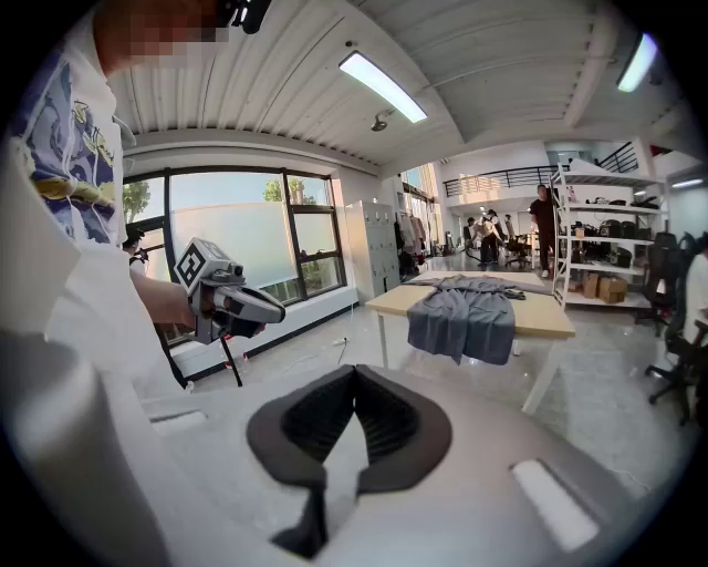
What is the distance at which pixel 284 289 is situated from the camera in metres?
2.502

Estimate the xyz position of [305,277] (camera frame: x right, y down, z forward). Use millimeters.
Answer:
(-846, -105, 2771)

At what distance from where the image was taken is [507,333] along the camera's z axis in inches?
18.80

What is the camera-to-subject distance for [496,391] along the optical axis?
891 millimetres

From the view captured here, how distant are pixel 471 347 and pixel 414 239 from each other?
11.913 feet

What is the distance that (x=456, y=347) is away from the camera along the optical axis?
2.060ft

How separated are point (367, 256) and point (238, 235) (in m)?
1.990

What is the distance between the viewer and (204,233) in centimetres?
166.8

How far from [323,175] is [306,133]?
95.8cm

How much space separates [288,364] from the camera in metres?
1.679

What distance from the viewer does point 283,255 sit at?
8.058 feet

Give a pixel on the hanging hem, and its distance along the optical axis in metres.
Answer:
[465, 322], 0.597 metres

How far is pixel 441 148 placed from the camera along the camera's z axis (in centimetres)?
234.4

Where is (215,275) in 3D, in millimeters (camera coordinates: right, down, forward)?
(-222, -13, 218)

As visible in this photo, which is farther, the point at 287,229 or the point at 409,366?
the point at 287,229

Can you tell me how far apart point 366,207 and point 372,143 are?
3.996ft

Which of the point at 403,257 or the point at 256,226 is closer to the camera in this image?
the point at 256,226
